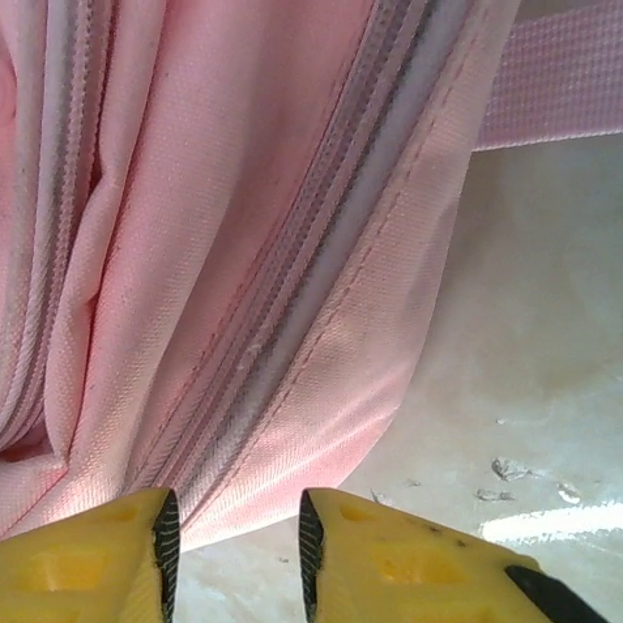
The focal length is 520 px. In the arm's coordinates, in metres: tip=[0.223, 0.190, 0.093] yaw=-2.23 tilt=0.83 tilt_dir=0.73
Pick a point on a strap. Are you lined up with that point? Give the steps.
Strap: pixel (574, 77)
Spot straight below the gripper: (444, 382)
Gap right in the picture ≈ 0.019 m
Gap up in the picture ≈ 0.078 m
Picture right, in the arm's axes = (cos(yaw), sin(yaw)) = (cos(-2.23), sin(-2.23)) = (-0.612, -0.790)
Picture up, in the arm's axes = (-sin(yaw), cos(yaw)) = (0.790, -0.612)
Move = gap right * picture right + gap up * picture up = 0.019 * (-0.612, -0.790) + 0.078 * (0.790, -0.612) = (0.050, -0.063) m
New position = tip + move = (0.223, 0.190) + (0.050, -0.063) = (0.273, 0.127) m
Distance to move = sqrt(0.050^2 + (-0.063)^2) = 0.080 m
Lined up (within 0.02 m)? 0.080 >= 0.02, so no
